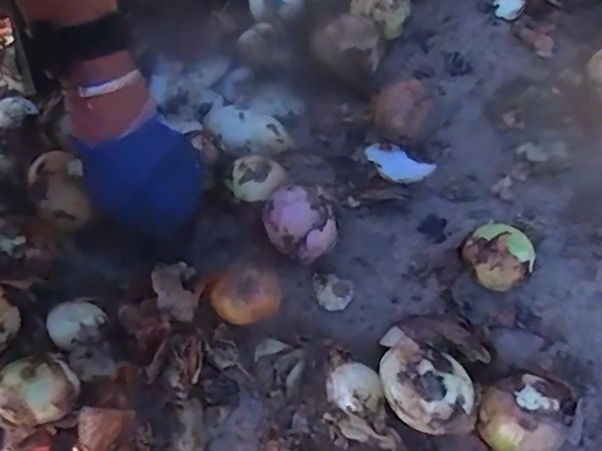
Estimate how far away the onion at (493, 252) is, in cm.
44.5
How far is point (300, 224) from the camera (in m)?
0.43
